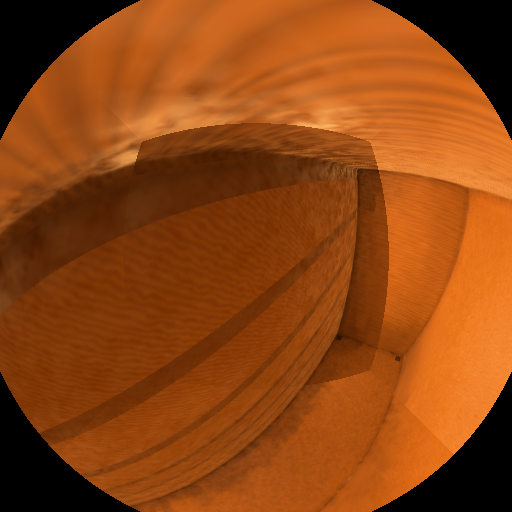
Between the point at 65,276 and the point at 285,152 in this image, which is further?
the point at 285,152

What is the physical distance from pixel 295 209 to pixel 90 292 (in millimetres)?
391

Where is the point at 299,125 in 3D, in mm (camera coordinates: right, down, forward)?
(36, -107, 106)

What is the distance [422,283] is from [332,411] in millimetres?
1160

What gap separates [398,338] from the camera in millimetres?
1006

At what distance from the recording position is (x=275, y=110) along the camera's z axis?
7.5 cm

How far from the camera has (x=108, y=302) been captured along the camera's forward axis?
13.2 cm

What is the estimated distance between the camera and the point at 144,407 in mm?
163

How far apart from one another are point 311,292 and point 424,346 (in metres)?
1.178

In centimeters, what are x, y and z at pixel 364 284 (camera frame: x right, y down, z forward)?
(85.4, 22.4, 112.9)

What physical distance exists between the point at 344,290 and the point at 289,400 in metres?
0.923

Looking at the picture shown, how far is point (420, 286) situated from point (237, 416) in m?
1.339

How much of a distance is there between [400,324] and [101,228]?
1721 mm

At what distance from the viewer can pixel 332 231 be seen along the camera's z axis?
593 mm

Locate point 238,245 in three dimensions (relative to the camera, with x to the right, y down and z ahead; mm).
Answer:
(-27, -16, 262)

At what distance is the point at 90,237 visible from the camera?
10.9 centimetres

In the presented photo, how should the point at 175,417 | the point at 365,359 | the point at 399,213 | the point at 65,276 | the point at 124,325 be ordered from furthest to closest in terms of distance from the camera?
the point at 365,359
the point at 399,213
the point at 175,417
the point at 124,325
the point at 65,276

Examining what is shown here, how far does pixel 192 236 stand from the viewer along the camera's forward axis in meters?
0.201

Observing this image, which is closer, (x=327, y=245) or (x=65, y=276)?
(x=65, y=276)

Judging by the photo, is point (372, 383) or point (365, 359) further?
point (365, 359)

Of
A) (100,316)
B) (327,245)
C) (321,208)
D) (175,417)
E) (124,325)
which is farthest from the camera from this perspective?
(327,245)

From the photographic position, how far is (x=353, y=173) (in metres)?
0.768

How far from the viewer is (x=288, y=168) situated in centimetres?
31.6
